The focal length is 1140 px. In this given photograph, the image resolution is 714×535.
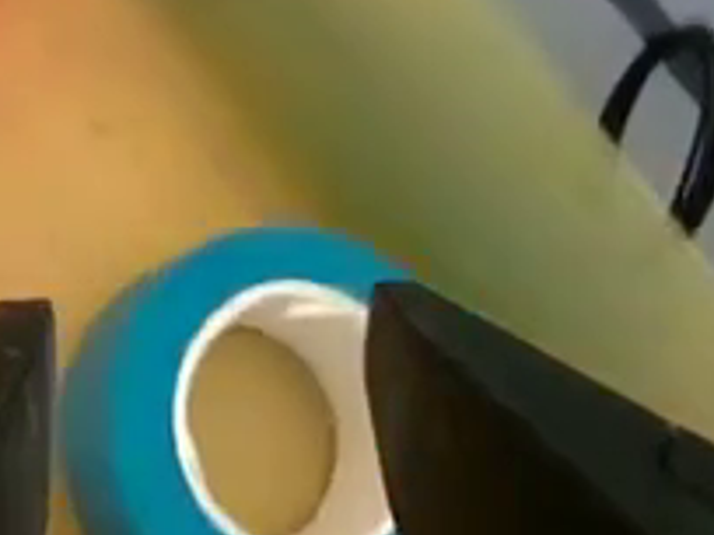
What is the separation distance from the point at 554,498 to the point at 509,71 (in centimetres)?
10.0

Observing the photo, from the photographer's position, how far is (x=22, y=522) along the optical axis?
0.08 m

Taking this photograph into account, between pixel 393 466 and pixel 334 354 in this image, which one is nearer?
pixel 393 466

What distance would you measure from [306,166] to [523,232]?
42 mm

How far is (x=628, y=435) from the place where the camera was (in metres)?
0.08

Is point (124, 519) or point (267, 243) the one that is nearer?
point (124, 519)

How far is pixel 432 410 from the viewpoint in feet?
0.31

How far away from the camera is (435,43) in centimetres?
16.8

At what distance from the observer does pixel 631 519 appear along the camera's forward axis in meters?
0.07

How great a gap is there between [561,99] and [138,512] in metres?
0.09

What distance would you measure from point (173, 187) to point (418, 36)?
5.9cm

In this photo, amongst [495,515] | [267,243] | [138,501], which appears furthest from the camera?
[267,243]

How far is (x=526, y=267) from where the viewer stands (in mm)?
183

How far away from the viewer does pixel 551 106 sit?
0.17 m

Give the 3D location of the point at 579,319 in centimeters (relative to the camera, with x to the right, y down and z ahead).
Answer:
(3.2, 0.7, 18.4)

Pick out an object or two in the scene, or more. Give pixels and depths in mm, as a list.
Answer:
- blue tape roll (159, 529): 165 mm

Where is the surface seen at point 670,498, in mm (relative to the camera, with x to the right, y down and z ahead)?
(17, 13, 72)

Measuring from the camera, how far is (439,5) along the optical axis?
166mm
